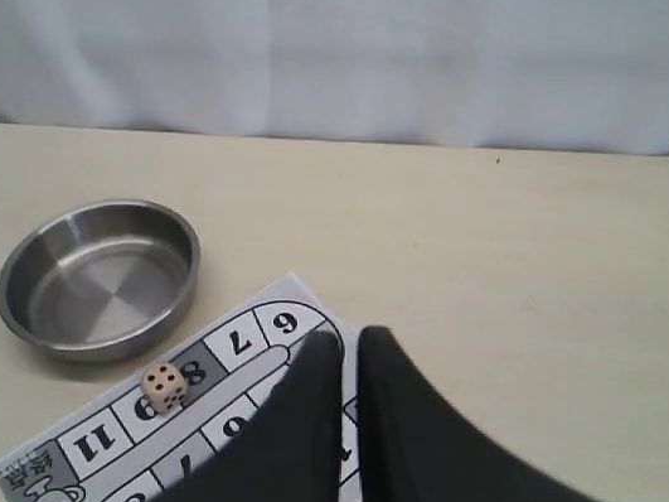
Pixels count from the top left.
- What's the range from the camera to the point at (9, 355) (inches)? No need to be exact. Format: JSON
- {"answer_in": 22}
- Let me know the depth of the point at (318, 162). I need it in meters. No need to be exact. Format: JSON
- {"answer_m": 0.74}
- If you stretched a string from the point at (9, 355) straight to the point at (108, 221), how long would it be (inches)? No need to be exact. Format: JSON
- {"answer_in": 6}
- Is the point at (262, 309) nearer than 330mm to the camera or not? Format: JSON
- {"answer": false}
